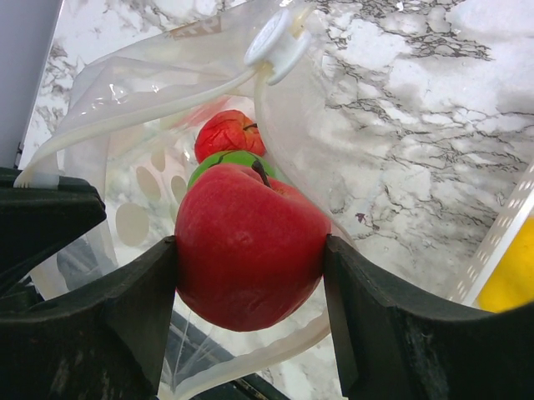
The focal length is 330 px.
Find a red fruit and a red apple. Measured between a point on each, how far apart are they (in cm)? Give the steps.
Red fruit: at (229, 131), depth ≈ 28.7 cm
Red apple: at (251, 235), depth ≈ 12.0 cm
Offset in the image plane ≈ 8.0 cm
Depth offset = 28.7 − 12.0 = 16.7 cm
Straight-line distance = √(offset in the image plane² + depth offset²) = √(8.0² + 16.7²) = 18.5 cm
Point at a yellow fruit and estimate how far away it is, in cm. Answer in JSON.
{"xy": [509, 289], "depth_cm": 22.9}
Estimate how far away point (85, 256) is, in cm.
46.6
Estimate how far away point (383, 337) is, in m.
0.070
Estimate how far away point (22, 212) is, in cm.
9.4
